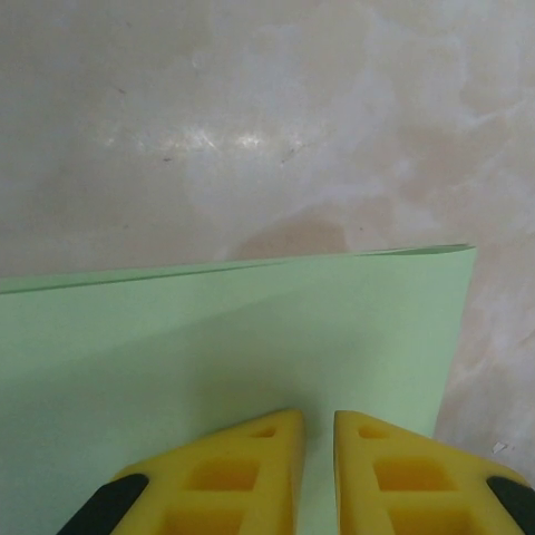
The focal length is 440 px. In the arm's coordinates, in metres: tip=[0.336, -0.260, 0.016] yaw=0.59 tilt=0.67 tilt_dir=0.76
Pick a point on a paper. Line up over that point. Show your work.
Paper: at (100, 378)
Spot straight below the gripper: (311, 426)
Gap right in the image ≈ -0.038 m
Gap up in the image ≈ 0.027 m
Image right, in the arm's axes = (cos(yaw), sin(yaw)) = (cos(0.59), sin(0.59)) = (0.831, 0.556)
Image up, in the arm's axes = (-sin(yaw), cos(yaw)) = (-0.556, 0.831)
Move = gap right × image right + gap up × image up = -0.038 × (0.831, 0.556) + 0.027 × (-0.556, 0.831) = (-0.047, 0.001) m
Target = tip + move = (0.336, -0.260) + (-0.047, 0.001) = (0.289, -0.259) m
Length of the move = √((-0.047)² + 0.001²) = 0.047 m
Lined up already (within 0.02 m)? 0.047 ≥ 0.02, so no
